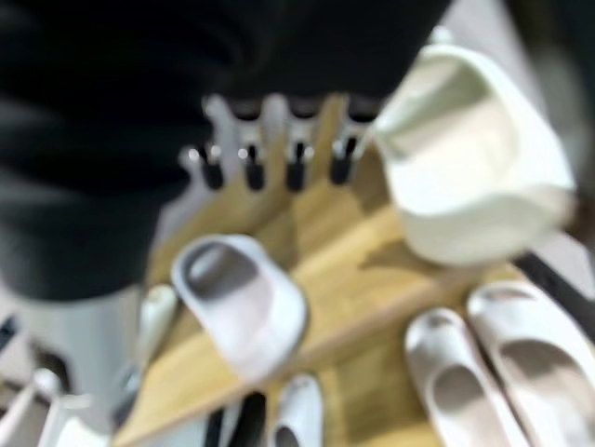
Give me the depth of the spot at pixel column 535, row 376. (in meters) Approx. 0.311 meters.
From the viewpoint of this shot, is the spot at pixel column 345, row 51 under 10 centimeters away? Yep.
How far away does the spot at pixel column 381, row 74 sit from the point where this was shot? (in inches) Approx. 3.1 inches.
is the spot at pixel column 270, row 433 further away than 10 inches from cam Yep.
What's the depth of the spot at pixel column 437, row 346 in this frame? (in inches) Approx. 14.7 inches.
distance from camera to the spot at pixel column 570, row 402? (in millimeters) Approx. 283 millimeters.
